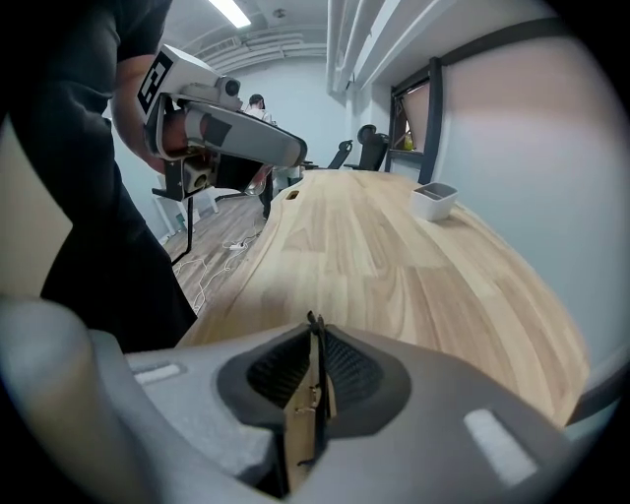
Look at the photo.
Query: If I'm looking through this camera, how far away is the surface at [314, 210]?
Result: roughly 41.0 cm
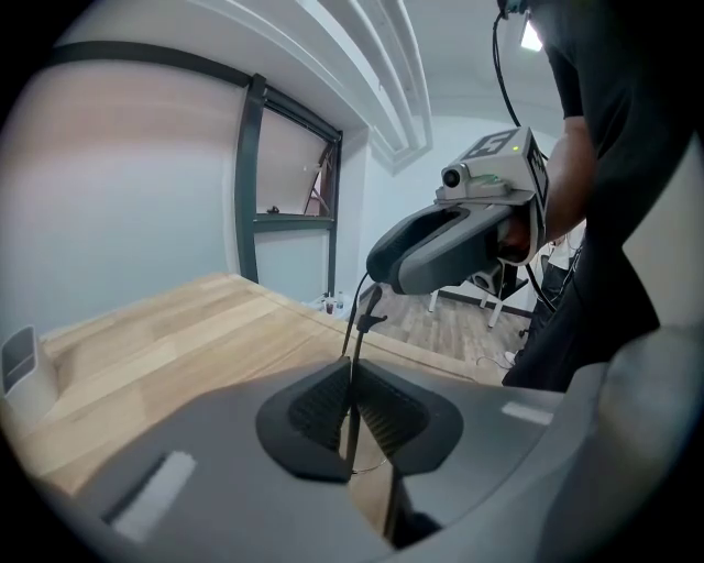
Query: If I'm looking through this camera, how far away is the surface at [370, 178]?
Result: roughly 156.1 cm
